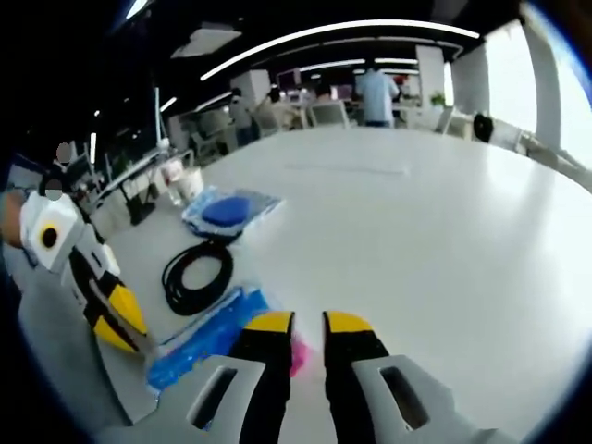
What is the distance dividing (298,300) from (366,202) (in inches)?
7.59

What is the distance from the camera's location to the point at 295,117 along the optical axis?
3124 millimetres

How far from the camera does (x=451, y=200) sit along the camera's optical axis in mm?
266

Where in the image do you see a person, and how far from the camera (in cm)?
(375, 92), 197.6 cm

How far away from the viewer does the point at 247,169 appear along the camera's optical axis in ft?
1.809

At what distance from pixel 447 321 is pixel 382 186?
263 millimetres

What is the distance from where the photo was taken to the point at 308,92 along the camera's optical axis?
2.985m

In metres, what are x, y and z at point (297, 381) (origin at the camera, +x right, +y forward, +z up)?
(-0.006, 0.114, -0.119)

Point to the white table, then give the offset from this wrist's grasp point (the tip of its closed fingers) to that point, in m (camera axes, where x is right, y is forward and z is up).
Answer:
(416,231), offset (0.133, 0.097, 0.047)

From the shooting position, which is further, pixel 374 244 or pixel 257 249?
pixel 257 249

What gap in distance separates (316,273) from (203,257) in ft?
0.536

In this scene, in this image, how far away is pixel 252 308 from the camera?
13.4 centimetres

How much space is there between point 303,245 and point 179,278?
0.170 m

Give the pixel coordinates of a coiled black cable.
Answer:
[195,276]

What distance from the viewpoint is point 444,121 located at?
1495mm

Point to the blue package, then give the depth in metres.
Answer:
(208, 336), 0.117 metres

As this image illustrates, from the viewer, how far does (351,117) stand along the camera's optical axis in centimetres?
256.6

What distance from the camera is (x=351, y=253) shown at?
21.7 centimetres

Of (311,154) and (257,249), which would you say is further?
(311,154)

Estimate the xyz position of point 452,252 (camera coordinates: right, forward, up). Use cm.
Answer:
(17.6, 18.4, -3.2)

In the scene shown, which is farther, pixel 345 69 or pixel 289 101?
pixel 289 101
